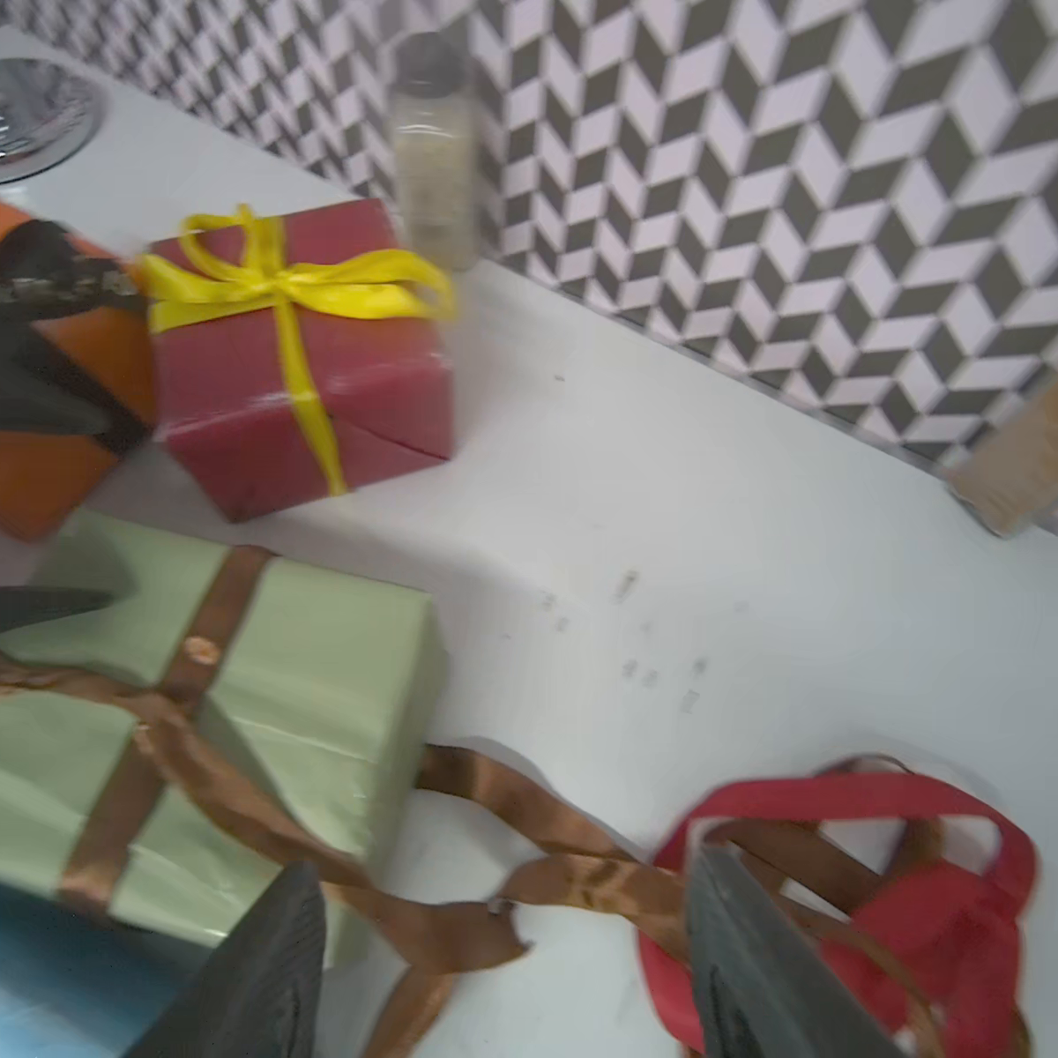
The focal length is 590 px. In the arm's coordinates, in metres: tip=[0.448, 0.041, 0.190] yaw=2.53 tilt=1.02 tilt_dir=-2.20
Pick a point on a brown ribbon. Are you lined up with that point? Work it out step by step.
Brown ribbon: pixel (450, 938)
Where the gripper would land if it went straight down: (443, 916)
Gap right in the picture ≈ 0.004 m
Gap up in the picture ≈ -0.007 m
Picture right, in the arm's axes = (cos(yaw), sin(yaw)) = (cos(2.53), sin(2.53)) = (-0.819, 0.574)
Picture up, in the arm's axes = (-sin(yaw), cos(yaw)) = (-0.574, -0.819)
Move = gap right × picture right + gap up × picture up = 0.004 × (-0.819, 0.574) + (-0.007) × (-0.574, -0.819) = (0.001, 0.008) m
Target = tip + move = (0.448, 0.041) + (0.001, 0.008) = (0.449, 0.049) m
Distance to move = √(0.001² + 0.008²) = 0.008 m
Lined up (within 0.02 m)? 0.008 < 0.02, so yes
